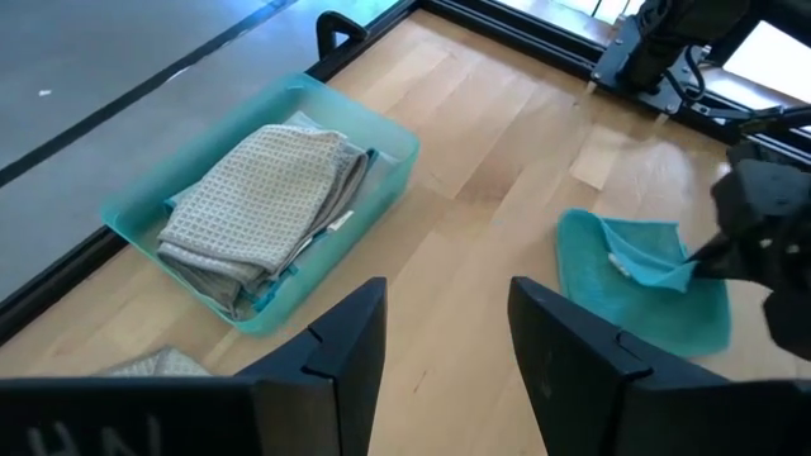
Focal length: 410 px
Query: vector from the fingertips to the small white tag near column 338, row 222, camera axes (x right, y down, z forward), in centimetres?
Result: (-7.4, -2.8, 26.3)
